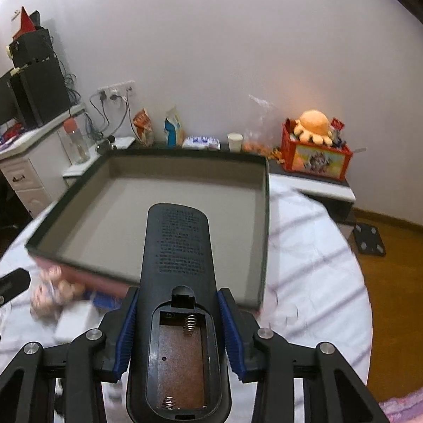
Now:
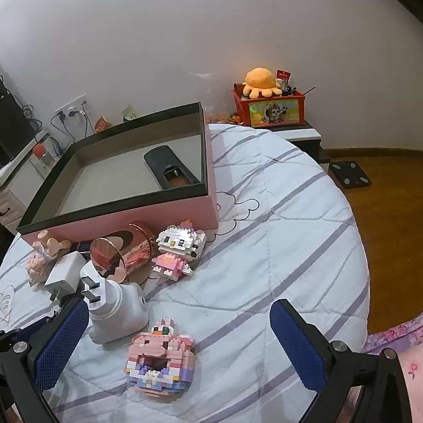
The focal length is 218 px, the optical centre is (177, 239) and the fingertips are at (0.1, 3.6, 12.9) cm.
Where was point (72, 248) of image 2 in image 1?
[86, 295]
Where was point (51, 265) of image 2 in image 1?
[59, 308]
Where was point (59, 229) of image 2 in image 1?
[74, 272]
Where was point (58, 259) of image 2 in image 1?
[68, 305]
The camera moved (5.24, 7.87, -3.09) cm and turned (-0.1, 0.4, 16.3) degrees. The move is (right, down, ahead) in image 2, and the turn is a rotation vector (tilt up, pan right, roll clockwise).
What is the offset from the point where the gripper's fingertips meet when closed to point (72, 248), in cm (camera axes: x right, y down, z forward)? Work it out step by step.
In image 1: (86, 295)
Lens distortion: too large to triangulate
Estimated depth ≈ 26.0 cm
Right of the camera ≈ -13.7 cm
Down from the camera ≈ 1.2 cm
From the fingertips = (right, down, depth) - fingertips = (-13.7, 1.2, 26.0) - (0.1, 3.6, 12.9) = (-13.8, -2.4, 13.1) cm
If I closed now, would that point be between the fingertips? no
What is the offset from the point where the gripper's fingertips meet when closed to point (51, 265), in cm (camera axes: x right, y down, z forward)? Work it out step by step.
In image 1: (59, 308)
Lens distortion: too large to triangulate
Estimated depth ≈ 25.1 cm
Right of the camera ≈ -16.7 cm
Down from the camera ≈ 3.4 cm
From the fingertips = (right, down, depth) - fingertips = (-16.7, 3.4, 25.1) - (0.1, 3.6, 12.9) = (-16.8, -0.2, 12.2) cm
If I closed now, would that point be between the fingertips? no
